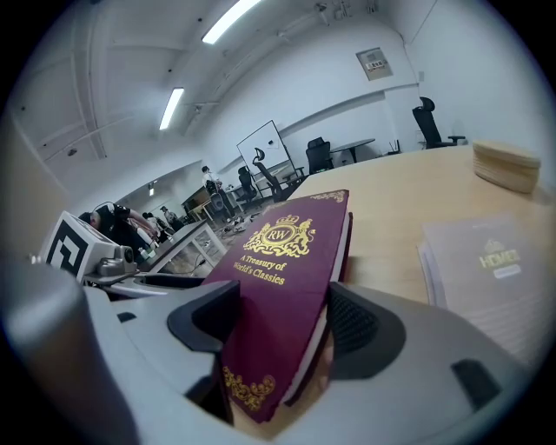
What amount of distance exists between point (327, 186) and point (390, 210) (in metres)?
0.29

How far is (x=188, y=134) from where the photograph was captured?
3273 mm

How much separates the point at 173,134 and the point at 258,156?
3.69m

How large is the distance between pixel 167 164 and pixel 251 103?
9.333 feet

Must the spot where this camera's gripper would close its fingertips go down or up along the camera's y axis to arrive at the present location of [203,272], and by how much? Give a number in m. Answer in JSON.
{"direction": "down", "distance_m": 0.784}

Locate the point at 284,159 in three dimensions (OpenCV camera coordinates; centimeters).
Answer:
(2.3, -125.3, 263.5)

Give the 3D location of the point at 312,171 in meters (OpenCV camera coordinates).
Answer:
(0.558, -0.907, 2.420)

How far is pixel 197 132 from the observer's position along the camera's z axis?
3362 millimetres

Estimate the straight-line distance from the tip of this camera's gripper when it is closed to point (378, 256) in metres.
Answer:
0.15

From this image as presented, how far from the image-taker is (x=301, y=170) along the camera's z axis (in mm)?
2275

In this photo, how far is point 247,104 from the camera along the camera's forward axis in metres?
2.34

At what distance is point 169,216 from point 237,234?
3444 mm

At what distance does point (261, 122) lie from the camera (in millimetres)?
2481

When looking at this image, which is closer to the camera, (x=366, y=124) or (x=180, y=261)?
(x=366, y=124)

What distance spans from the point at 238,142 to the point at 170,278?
12.149 ft

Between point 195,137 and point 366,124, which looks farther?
point 195,137

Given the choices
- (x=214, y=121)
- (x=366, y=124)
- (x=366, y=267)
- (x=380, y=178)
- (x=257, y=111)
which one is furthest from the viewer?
(x=214, y=121)

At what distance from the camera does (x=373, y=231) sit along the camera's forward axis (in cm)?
20.6

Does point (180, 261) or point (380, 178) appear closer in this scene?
point (380, 178)

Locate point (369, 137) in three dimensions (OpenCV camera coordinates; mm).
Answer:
(1540, -1445, 1869)

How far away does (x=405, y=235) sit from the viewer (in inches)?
6.42

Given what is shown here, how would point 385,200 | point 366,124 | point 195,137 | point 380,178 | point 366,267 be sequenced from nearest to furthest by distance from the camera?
1. point 366,267
2. point 385,200
3. point 380,178
4. point 366,124
5. point 195,137

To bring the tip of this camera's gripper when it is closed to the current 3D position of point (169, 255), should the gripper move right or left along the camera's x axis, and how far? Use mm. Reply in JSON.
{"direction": "left", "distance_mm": 861}

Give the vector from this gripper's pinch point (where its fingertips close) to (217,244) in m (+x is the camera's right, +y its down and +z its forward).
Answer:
(-0.635, 0.202, 1.078)

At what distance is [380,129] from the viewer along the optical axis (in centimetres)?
170.4

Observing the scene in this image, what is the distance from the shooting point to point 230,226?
10.003 feet

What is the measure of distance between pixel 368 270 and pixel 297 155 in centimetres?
292.6
